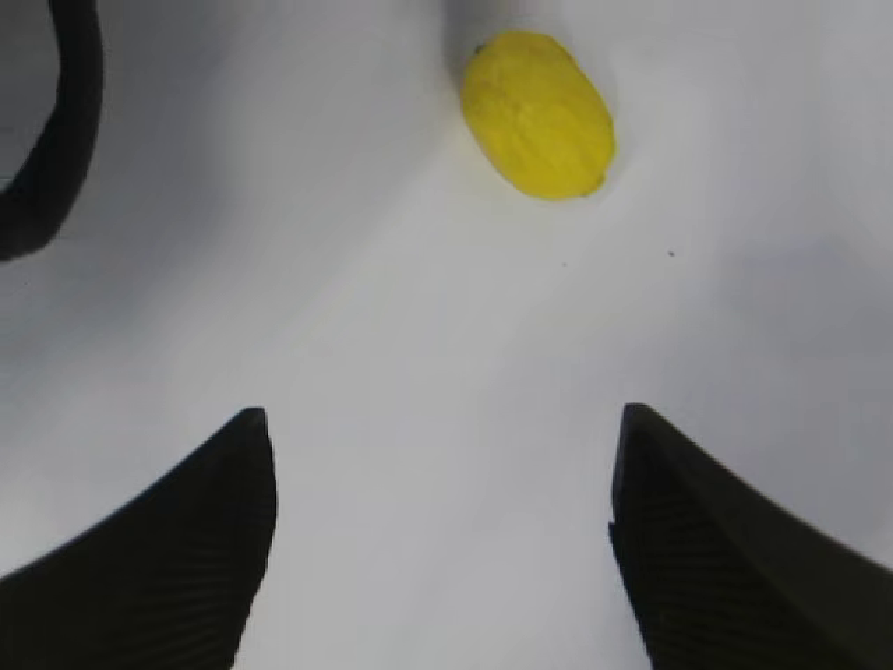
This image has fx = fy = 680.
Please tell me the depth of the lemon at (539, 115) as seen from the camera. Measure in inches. 9.4 inches
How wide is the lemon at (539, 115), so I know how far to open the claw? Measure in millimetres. 45 millimetres
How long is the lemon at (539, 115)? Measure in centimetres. 6.6 centimetres
